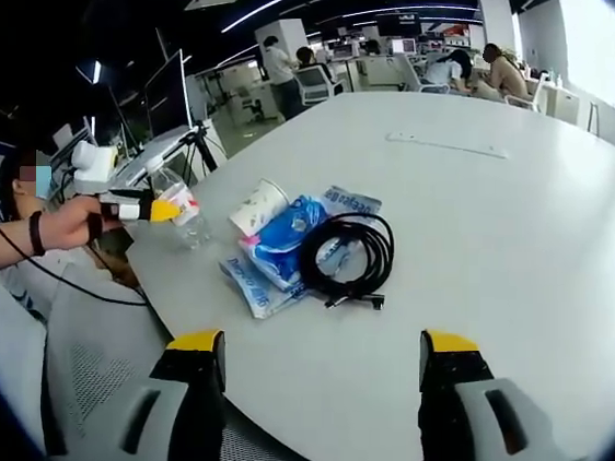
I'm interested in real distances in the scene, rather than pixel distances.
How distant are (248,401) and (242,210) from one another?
0.245 metres

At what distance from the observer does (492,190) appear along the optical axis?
0.283 metres

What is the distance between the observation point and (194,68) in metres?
3.958

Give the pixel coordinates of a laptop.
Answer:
[158,155]

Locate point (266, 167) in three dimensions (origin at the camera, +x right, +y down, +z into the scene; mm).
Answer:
(-100, -153, 542)

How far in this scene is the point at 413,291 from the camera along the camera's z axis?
0.217 meters

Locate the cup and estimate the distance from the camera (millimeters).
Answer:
(253, 207), 320 millimeters

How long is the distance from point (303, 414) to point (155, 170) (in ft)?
1.169

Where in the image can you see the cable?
(344, 257)

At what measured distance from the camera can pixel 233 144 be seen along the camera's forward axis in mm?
3392

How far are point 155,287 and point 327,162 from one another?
1.373 ft

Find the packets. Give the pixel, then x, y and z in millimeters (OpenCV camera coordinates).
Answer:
[273,259], at (-41, 34, 269)

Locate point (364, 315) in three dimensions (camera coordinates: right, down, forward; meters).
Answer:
(0.057, 0.085, 0.215)

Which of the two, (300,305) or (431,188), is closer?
(300,305)

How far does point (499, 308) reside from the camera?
0.165 meters

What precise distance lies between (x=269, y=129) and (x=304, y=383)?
3.811 meters

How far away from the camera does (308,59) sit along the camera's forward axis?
2.253 meters

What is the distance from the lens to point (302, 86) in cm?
264.2

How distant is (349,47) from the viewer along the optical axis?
8.660 feet

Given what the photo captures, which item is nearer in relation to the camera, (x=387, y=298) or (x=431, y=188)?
(x=387, y=298)

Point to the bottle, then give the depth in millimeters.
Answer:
(192,229), 341 millimeters

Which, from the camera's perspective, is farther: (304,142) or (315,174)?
(304,142)
